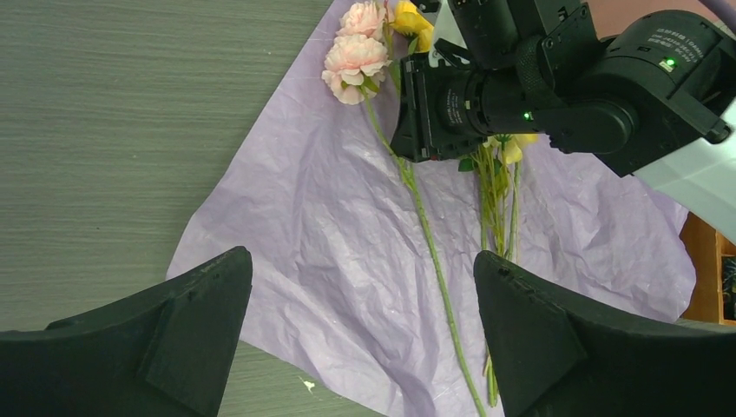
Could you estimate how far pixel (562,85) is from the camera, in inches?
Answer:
About 8.8 in
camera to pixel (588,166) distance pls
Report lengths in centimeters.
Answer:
About 48.6 cm
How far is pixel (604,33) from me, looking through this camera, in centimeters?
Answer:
About 47.1 cm
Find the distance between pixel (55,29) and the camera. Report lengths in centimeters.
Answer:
About 38.8 cm
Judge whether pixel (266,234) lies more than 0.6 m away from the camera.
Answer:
No
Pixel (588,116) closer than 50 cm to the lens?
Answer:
Yes
